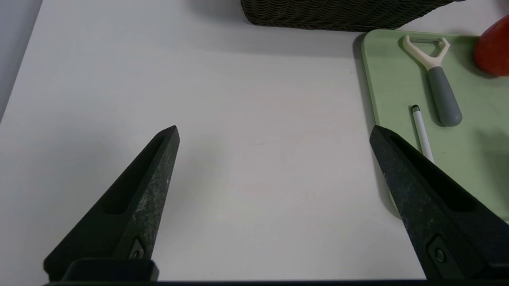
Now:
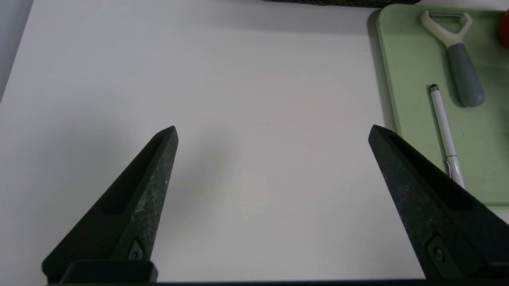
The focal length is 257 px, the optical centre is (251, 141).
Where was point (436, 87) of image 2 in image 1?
[417, 108]
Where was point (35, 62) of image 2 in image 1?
[34, 83]
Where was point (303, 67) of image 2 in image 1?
[292, 88]
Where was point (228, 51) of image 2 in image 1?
[220, 73]
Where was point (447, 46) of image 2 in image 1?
[427, 68]
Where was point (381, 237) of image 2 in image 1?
[367, 252]
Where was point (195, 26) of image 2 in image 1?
[190, 48]
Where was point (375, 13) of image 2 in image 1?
[360, 37]
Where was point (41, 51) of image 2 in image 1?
[40, 72]
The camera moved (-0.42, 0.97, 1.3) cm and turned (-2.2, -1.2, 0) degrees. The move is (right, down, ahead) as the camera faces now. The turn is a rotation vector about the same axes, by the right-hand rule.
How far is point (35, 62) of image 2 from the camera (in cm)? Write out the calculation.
Match in image 1: (34, 83)
Lens distortion: small
With the camera's turn undone = (34, 83) rotated by (2.2, 1.2, 0) degrees = (41, 74)
Shift in y = 74 − 62 = 12 px
Pixels from centre = 74 − 141 = -67 px
Depth = (focal length × move down − pixels from centre × move ahead) ÷ shift = (257 × 0.97 − (-67) × 1.3) ÷ 12 = (249.29 − (-87.1)) ÷ 12 = 336.39 ÷ 12 = 28.0 cm
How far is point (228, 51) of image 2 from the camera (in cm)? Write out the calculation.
Match in image 1: (220, 73)
Lens distortion: small
With the camera's turn undone = (220, 73) rotated by (2.2, 1.2, 0) degrees = (225, 62)
Shift in y = 62 − 51 = 11 px
Pixels from centre = 62 − 141 = -79 px
Depth = (focal length × move down − pixels from centre × move ahead) ÷ shift = (257 × 0.97 − (-79) × 1.3) ÷ 11 = (249.29 − (-102.7)) ÷ 11 = 351.99 ÷ 11 = 32.0 cm
